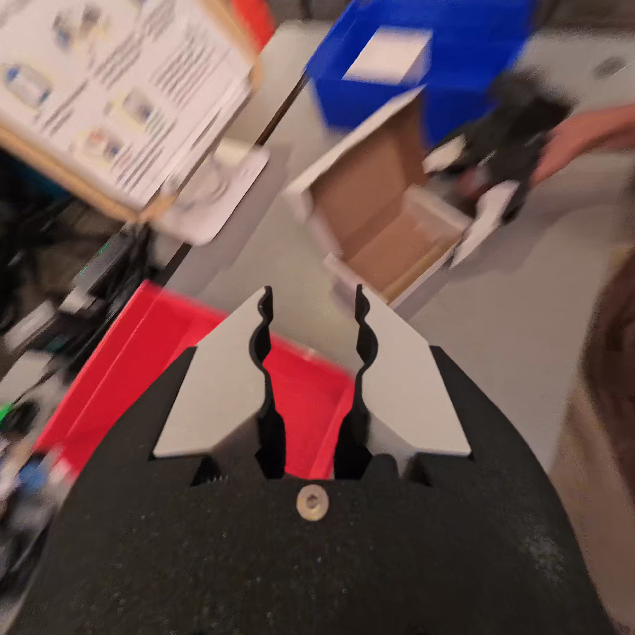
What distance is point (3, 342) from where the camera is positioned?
1.37 m

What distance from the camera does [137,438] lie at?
0.211 ft

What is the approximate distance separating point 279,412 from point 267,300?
262 millimetres

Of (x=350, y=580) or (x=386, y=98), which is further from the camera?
(x=386, y=98)

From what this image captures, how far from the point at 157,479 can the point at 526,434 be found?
0.36 metres

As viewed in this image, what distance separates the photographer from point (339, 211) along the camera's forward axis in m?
0.33

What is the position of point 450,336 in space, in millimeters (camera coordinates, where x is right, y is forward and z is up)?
(170, 340, -24)

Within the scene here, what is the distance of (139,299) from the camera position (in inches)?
13.26

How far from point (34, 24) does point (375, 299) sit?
44.0 centimetres

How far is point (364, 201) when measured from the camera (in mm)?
343

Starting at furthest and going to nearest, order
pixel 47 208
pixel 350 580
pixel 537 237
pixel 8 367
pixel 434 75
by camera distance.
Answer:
pixel 47 208, pixel 8 367, pixel 434 75, pixel 537 237, pixel 350 580

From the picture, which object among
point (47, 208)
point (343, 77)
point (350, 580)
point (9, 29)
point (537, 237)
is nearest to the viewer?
point (350, 580)

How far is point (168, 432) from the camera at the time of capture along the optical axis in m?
0.07

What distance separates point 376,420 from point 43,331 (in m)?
0.50

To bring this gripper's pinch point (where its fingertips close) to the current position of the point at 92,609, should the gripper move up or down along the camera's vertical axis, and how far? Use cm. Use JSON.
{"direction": "down", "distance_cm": 5.6}

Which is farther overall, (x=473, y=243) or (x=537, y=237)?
(x=537, y=237)

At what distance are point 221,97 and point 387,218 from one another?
290 mm

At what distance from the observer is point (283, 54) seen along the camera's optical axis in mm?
627

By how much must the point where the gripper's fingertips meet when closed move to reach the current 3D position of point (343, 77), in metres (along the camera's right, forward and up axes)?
(0.040, 0.252, 0.349)

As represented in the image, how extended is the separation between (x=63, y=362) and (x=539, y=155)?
2.267ft

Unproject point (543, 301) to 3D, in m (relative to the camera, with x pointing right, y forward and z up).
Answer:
(0.282, 0.332, 0.020)

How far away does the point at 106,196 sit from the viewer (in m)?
0.32

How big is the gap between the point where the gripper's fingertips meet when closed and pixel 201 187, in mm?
483

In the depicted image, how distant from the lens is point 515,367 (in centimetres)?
31.4

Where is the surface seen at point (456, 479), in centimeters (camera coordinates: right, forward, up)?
(3.0, 5.7, -3.5)

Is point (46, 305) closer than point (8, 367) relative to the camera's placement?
Yes

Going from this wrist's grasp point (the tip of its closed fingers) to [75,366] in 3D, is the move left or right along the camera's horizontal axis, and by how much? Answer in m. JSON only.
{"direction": "left", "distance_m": 0.378}
